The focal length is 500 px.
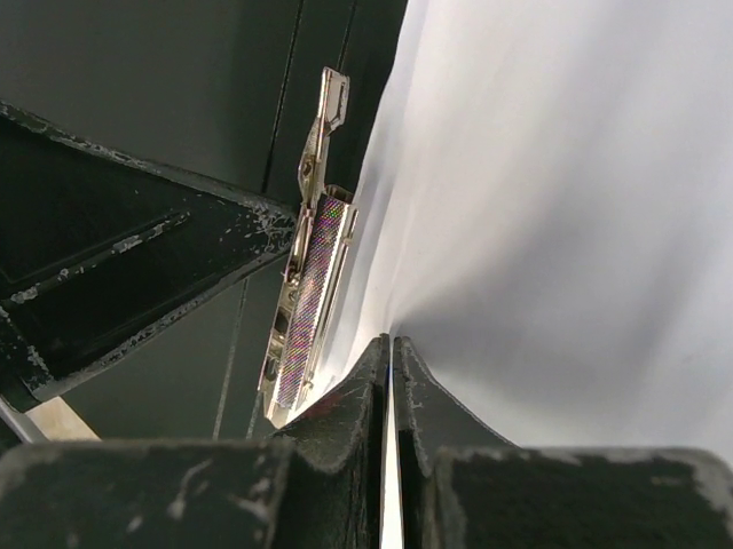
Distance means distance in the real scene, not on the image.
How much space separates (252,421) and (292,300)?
0.074 metres

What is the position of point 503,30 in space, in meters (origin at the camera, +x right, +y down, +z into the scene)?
(0.033, -0.059, 0.117)

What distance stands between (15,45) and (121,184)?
0.192 meters

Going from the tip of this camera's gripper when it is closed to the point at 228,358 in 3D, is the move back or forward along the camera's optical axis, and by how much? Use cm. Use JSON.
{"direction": "forward", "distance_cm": 5.8}

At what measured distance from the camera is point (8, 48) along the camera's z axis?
26.2cm

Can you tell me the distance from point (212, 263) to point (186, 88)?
84 millimetres

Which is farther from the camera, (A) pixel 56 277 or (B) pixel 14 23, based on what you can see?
(B) pixel 14 23

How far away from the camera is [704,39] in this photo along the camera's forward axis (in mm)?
94

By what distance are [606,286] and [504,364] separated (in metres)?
0.036

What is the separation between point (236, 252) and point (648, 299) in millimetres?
109

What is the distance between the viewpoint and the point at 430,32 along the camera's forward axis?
5.04 inches

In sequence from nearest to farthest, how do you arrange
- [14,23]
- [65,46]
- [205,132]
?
[205,132], [65,46], [14,23]

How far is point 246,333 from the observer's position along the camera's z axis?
0.196 metres

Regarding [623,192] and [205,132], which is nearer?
[623,192]

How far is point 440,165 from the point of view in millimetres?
134

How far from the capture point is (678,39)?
96 mm

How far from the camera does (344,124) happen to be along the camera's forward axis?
0.493ft

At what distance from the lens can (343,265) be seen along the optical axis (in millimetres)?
152

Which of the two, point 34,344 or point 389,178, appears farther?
point 389,178

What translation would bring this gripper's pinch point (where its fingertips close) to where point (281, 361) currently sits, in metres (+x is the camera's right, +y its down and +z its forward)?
(-0.036, 0.008, 0.018)

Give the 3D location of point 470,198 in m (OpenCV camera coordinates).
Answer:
(0.028, -0.020, 0.131)

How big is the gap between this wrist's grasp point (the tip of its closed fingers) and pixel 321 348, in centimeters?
3.1

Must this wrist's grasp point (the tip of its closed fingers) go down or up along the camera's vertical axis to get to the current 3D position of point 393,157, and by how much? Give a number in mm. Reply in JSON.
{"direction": "up", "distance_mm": 55}

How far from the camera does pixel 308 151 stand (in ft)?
0.471

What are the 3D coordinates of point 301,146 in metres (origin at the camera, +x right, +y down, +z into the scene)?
(-0.020, -0.041, 0.160)

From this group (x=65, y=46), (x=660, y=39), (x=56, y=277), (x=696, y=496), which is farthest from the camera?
(x=65, y=46)
